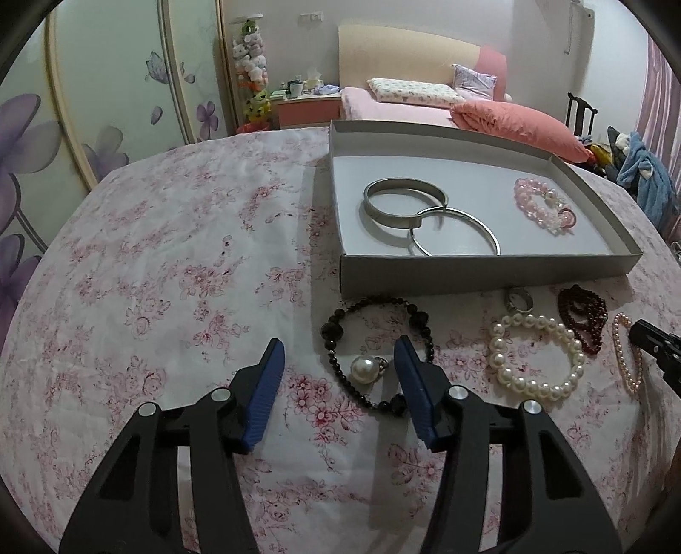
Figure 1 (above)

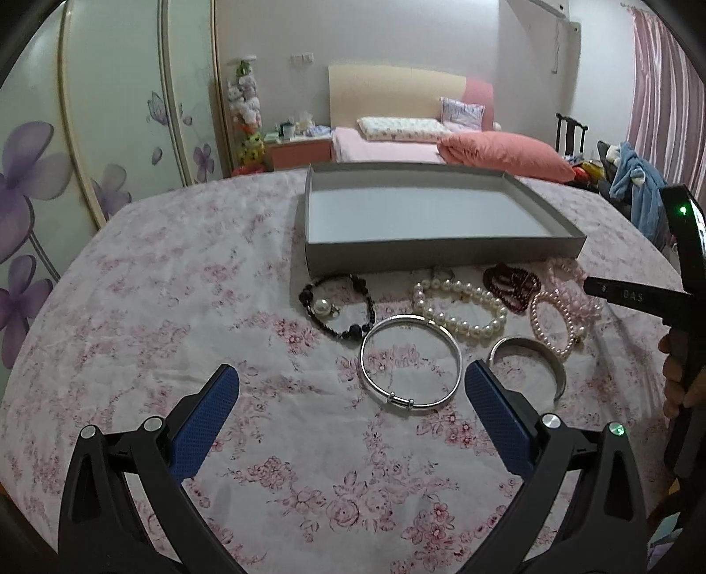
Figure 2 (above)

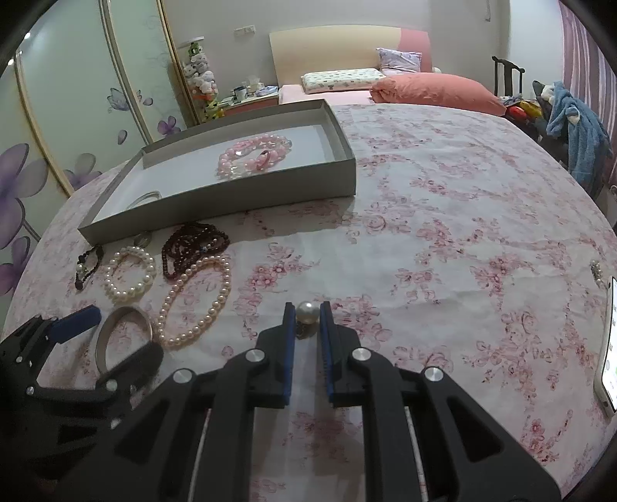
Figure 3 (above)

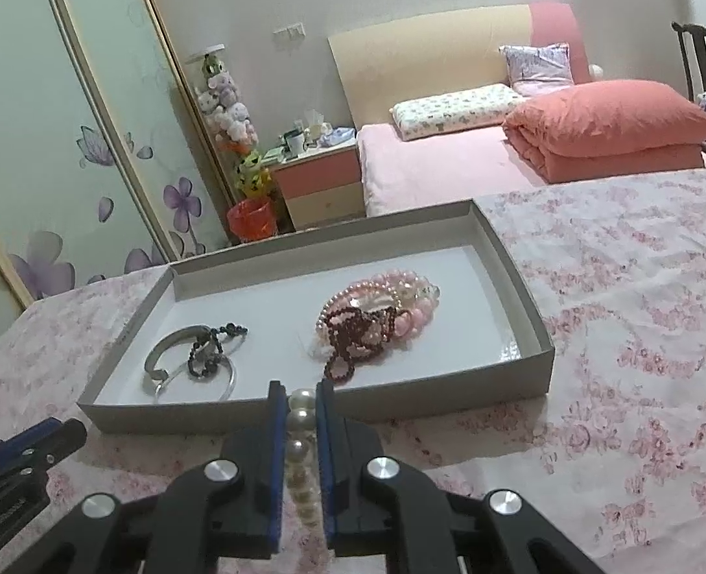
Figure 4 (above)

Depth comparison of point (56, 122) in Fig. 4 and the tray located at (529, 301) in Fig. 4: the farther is point (56, 122) in Fig. 4.
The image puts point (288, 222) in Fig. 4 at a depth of 228.7 cm.
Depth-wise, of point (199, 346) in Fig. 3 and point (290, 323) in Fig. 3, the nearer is point (290, 323) in Fig. 3.
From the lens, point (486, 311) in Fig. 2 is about 20.4 cm away.
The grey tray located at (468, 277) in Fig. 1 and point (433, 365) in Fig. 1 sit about 6.8 cm from each other.
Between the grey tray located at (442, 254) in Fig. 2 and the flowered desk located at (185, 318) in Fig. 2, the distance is 22.8 cm.
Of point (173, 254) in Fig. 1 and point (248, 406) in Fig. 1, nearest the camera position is point (248, 406) in Fig. 1.
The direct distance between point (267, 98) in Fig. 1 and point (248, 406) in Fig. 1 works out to 216.2 cm.
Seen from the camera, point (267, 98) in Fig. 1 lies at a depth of 162.4 cm.
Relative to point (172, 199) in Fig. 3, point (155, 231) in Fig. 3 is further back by 2.7 cm.
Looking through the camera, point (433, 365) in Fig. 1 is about 9.0 cm away.
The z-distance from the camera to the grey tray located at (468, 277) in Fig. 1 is 13.6 cm.
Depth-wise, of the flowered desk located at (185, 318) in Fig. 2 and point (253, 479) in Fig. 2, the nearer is point (253, 479) in Fig. 2.
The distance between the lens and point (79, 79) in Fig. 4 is 117.3 cm.
